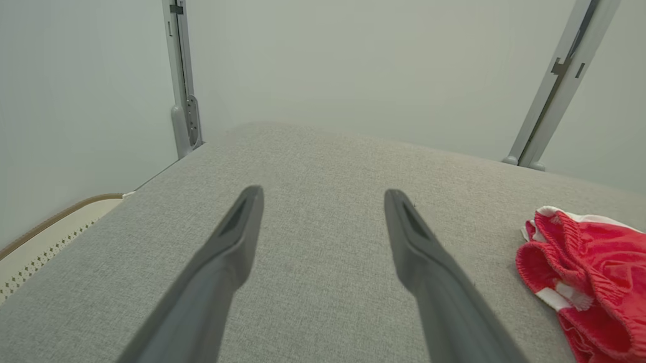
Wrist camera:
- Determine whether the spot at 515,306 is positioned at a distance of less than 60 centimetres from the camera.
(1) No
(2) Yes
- (2)
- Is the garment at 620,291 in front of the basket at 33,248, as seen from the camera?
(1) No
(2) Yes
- (2)
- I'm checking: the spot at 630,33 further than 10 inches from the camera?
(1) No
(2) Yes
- (2)
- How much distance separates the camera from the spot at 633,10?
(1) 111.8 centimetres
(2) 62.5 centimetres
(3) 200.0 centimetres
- (2)
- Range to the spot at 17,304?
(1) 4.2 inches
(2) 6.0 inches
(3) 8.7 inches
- (3)
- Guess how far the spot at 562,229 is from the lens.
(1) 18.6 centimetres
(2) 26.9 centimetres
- (2)
